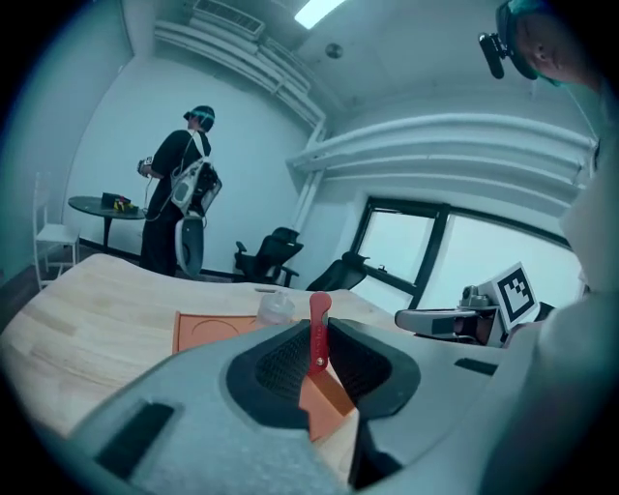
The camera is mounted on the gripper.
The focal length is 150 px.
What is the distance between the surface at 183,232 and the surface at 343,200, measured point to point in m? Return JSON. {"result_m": 1.70}
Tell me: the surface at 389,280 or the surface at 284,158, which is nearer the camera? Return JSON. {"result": "surface at 389,280"}
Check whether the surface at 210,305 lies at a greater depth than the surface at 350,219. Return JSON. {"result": false}
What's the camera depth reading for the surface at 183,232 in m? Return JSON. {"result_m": 0.89}
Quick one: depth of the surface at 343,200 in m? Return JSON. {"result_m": 1.78}
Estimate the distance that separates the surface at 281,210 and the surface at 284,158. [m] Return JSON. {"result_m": 0.83}
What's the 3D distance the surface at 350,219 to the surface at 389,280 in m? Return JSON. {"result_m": 0.82}
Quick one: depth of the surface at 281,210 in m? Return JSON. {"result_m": 2.25}
